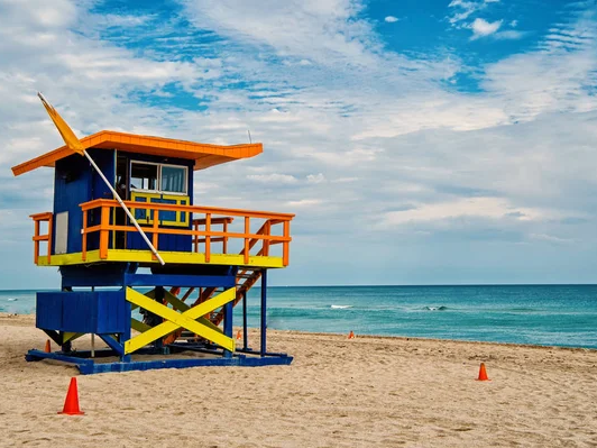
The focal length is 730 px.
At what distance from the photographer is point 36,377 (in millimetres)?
13326

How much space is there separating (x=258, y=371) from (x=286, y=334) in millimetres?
15932

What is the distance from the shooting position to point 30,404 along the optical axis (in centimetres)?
1044

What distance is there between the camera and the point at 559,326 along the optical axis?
5078 centimetres

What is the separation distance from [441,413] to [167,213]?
7382mm

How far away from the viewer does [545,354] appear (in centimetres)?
2166

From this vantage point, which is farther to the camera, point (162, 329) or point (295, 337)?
point (295, 337)

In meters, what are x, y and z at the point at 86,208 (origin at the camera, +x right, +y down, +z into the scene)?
(-4.05, -0.30, 13.92)

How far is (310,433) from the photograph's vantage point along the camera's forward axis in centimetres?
871

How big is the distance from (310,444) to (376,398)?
3595 mm

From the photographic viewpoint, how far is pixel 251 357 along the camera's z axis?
1532 centimetres

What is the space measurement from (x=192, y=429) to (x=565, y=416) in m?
5.23

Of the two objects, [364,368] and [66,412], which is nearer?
[66,412]

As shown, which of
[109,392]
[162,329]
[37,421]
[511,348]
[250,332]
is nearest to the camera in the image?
[37,421]

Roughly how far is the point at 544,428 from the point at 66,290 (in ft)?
36.3

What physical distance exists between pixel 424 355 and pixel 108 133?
10600 mm

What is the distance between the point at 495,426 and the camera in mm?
9435

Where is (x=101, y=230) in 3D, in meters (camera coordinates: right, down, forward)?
(-3.59, 0.12, 13.25)

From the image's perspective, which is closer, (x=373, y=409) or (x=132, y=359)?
(x=373, y=409)

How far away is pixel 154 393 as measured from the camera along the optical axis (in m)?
11.6

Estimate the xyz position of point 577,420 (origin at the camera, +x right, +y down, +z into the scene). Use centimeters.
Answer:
(377, 266, 993)

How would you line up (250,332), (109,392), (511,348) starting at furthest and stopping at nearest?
(250,332)
(511,348)
(109,392)

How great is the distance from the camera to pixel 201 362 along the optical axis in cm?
1466
